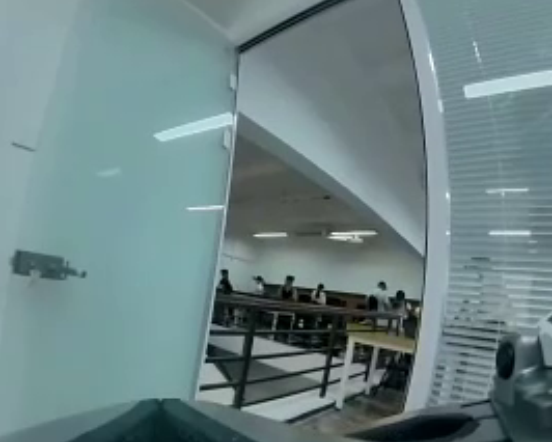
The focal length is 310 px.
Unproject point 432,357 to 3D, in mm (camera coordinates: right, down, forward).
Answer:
(515, 409, 969)

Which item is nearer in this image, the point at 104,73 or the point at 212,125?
the point at 104,73

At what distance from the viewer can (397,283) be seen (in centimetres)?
609.3

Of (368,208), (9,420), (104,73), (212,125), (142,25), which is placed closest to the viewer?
(9,420)

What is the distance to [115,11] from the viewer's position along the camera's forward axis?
120.1cm

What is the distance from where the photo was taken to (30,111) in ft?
3.112

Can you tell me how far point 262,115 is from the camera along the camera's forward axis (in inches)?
97.60

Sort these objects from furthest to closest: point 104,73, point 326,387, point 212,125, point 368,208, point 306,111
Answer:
point 368,208 → point 326,387 → point 306,111 → point 212,125 → point 104,73

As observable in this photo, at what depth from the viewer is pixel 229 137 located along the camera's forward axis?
1.759m

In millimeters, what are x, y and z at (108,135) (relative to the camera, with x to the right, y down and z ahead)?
(-658, -370, 1146)

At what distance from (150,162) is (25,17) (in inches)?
33.76

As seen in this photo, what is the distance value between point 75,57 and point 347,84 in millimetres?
3299

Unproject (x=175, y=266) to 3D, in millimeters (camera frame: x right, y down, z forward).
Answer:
(-456, 212, 1393)

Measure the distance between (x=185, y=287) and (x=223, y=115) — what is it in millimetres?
975

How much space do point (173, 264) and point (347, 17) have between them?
3.510 metres

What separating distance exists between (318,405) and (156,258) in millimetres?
2657

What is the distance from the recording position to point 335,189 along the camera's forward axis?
3.681 metres

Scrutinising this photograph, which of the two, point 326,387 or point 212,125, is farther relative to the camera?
point 326,387

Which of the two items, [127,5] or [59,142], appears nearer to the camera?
[59,142]

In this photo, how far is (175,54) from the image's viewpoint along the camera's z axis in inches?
58.23

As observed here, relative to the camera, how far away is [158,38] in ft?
4.584

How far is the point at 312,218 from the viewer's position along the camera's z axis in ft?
18.691

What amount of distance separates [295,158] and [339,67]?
1407 mm
